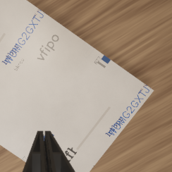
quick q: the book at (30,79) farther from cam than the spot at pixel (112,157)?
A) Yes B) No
B)
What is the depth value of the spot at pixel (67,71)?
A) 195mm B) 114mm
A)
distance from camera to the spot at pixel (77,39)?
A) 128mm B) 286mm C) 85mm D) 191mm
D)
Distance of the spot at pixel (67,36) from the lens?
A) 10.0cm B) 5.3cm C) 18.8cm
C)
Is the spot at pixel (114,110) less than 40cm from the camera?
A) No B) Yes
B)
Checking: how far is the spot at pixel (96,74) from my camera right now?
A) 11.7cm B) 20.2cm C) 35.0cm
B)
